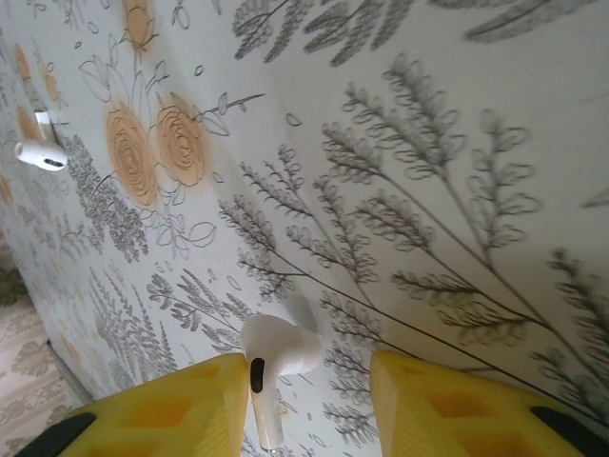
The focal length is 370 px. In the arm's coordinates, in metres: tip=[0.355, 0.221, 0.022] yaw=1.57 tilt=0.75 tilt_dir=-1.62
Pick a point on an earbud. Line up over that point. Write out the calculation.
Earbud: pixel (277, 351)
Where the gripper would land: (338, 347)
Gap right in the picture ≈ -0.009 m
Gap up in the picture ≈ 0.003 m
Picture right, in the arm's axes = (cos(yaw), sin(yaw)) = (cos(1.57), sin(1.57)) = (0.001, 1.000)
Picture up, in the arm's axes = (-sin(yaw), cos(yaw)) = (-1.000, 0.001)
Move = gap right × picture right + gap up × picture up = -0.009 × (0.001, 1.000) + 0.003 × (-1.000, 0.001) = (-0.003, -0.009) m
New position = tip + move = (0.355, 0.221) + (-0.003, -0.009) = (0.352, 0.212) m
Length of the move = √((-0.003)² + (-0.009)²) = 0.009 m
Lined up to begin with (within 0.02 m)? 0.009 < 0.02, so yes
